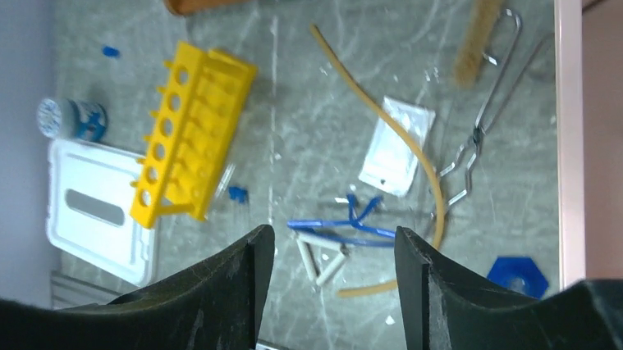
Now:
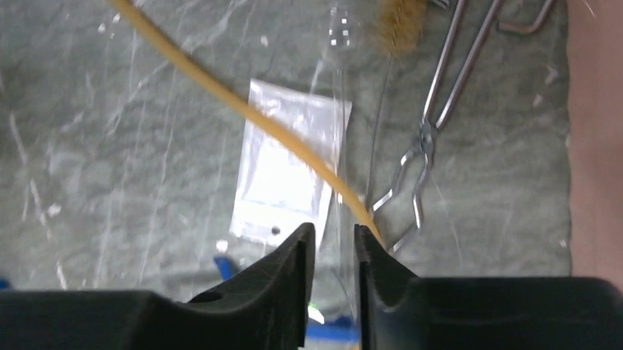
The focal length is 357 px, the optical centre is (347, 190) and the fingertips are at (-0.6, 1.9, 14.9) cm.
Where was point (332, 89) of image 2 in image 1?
[425, 105]
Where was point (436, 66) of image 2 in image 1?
[487, 96]
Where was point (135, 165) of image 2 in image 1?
[320, 137]
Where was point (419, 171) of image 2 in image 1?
[471, 156]
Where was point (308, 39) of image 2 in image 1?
[417, 78]
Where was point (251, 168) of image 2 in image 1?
[376, 144]
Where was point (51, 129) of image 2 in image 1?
[287, 116]
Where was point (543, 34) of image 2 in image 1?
[557, 79]
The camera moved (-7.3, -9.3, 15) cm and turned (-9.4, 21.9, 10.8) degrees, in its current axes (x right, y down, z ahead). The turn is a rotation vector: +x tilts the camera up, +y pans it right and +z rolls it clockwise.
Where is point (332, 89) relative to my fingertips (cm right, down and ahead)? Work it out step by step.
Same point in image 1: (425, 105)
Lens distortion: small
With the camera's turn undone = (425, 105) rotated by (9.4, -21.9, -10.8) degrees = (264, 39)
Parallax in x = 264 - 332 = -68 px
Pixels from centre = 264 - 347 = -83 px
Depth = (focal length * move right - pixels from centre * move ahead) / parallax = (357 * (-7.3) - (-83) * 15) / (-68) = (-2606.1 - (-1245)) / (-68) = -1361.1 / (-68) = 20.0 cm
Right of the camera = (x - centre x) * depth / focal length = (332 - 347) * 20.0 / 357 = -0.8 cm
Down from the camera = (y - centre y) * depth / focal length = (89 - 190) * 20.0 / 357 = -5.7 cm
From the fingertips = (right, down, depth) - fingertips = (-0.8, -5.7, 20.0) - (-0.6, 1.9, 14.9) = (-0.2, -7.6, 5.1) cm
Would the fingertips close on that exact spot? no
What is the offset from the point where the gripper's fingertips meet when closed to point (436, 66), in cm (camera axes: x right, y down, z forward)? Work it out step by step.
Same point in image 1: (487, 96)
Lens distortion: small
With the camera's turn undone = (487, 96) rotated by (9.4, -21.9, -10.8) degrees = (323, 26)
Parallax in x = 323 - 436 = -113 px
Pixels from centre = 323 - 347 = -24 px
Depth = (focal length * move right - pixels from centre * move ahead) / parallax = (357 * (-7.3) - (-24) * 15) / (-113) = (-2606.1 - (-360)) / (-113) = -2246.1 / (-113) = 19.9 cm
Right of the camera = (x - centre x) * depth / focal length = (436 - 347) * 19.9 / 357 = 5.0 cm
Down from the camera = (y - centre y) * depth / focal length = (66 - 190) * 19.9 / 357 = -6.9 cm
From the fingertips = (right, down, depth) - fingertips = (5.0, -6.9, 19.9) - (-0.6, 1.9, 14.9) = (5.6, -8.8, 5.0) cm
Would the fingertips close on that exact spot? no
